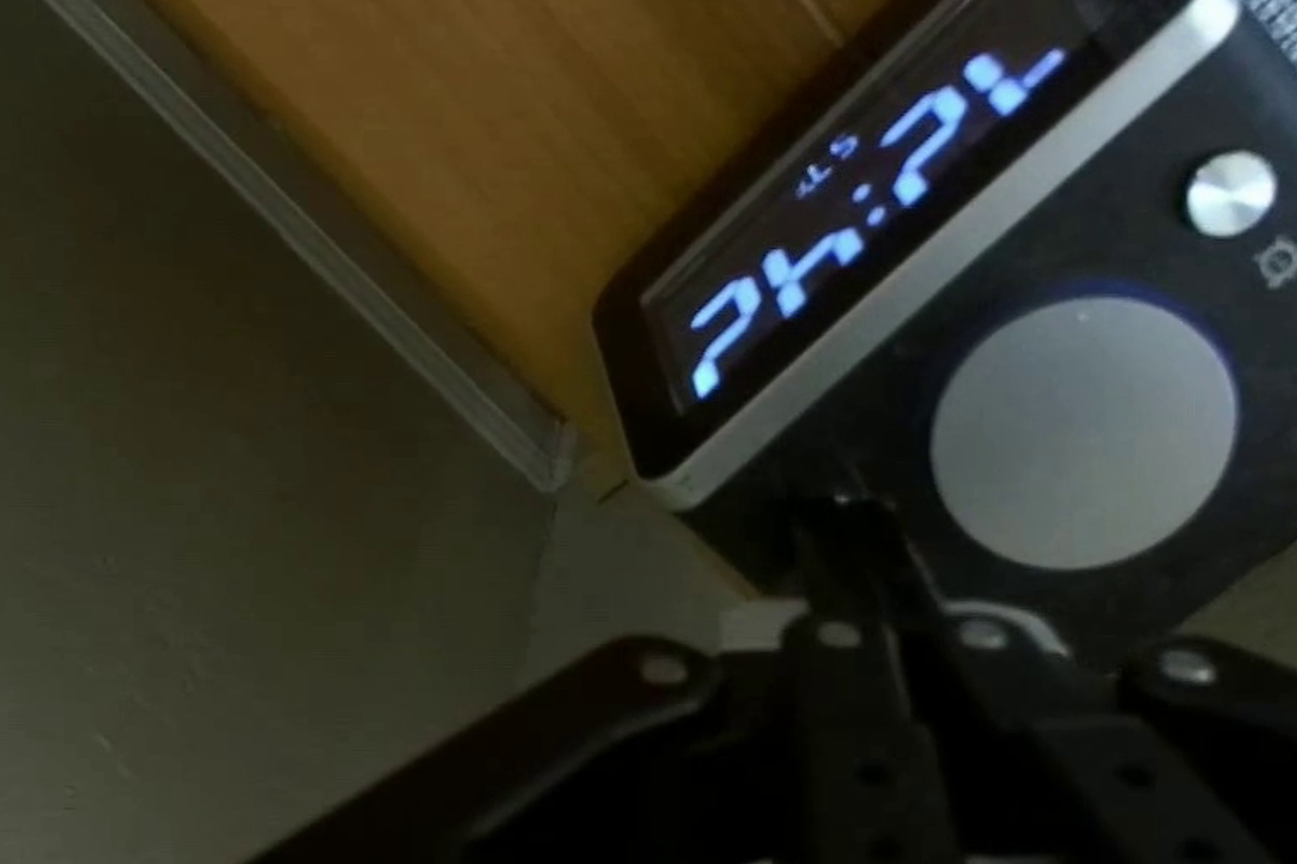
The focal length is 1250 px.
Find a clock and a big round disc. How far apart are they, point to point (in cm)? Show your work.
Clock: at (1035, 250), depth ~ 15.9 cm
Big round disc: at (1082, 432), depth ~ 16.5 cm
Offset in the image plane ~ 2.5 cm
Depth offset = 16.5 - 15.9 = 0.6 cm
Distance = sqrt(offset in the image plane**2 + depth offset**2) = sqrt(2.5**2 + 0.6**2) = 2.6 cm
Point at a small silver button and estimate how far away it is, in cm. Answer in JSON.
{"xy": [1229, 193], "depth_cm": 15.4}
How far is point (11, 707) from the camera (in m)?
0.40
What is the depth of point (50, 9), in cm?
69.9
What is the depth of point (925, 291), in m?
0.16
